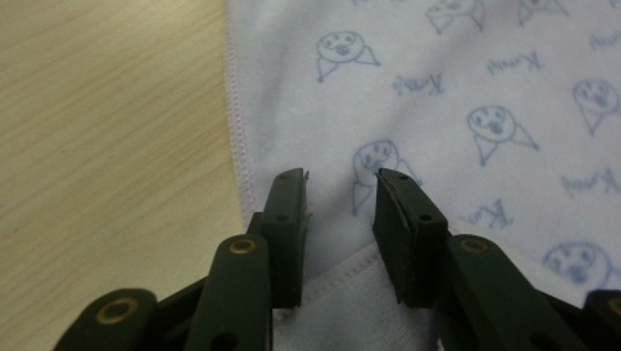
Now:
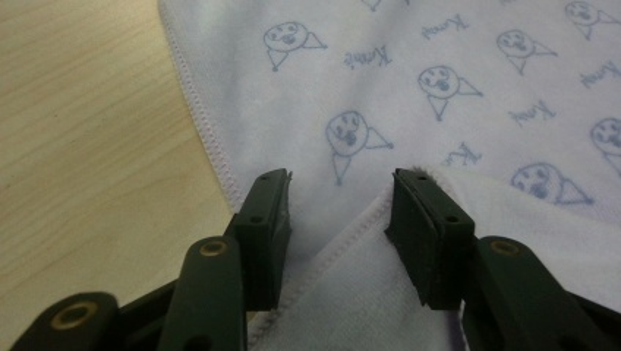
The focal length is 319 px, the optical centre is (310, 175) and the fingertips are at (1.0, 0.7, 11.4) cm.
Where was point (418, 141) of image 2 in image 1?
[451, 183]
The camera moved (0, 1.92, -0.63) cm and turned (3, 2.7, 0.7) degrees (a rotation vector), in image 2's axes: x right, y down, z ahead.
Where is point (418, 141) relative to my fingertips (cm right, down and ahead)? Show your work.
In image 1: (451, 183)
Lens distortion: small
Without the rotation = (451, 183) rotated by (-3, -2.7, -0.7) degrees = (434, 198)
Parallax in y = 198 - 141 = 57 px
Pixels from centre = 198 - 175 = 23 px
Depth = (focal length × move down - pixels from centre × move ahead) / parallax = (319 × 1.92 - 23 × (-0.63)) / 57 = (612.48 - (-14.49)) / 57 = 626.97 / 57 = 11.0 cm
Right of the camera = (x - centre x) × depth / focal length = (418 - 310) × 11.0 / 319 = 3.7 cm
Down from the camera = (y - centre y) × depth / focal length = (141 - 175) × 11.0 / 319 = -1.2 cm
From the fingertips = (right, down, depth) - fingertips = (3.7, -1.2, 11.0) - (1.0, 0.7, 11.4) = (2.7, -1.9, -0.4) cm
Would closing now pinch that exact spot? no
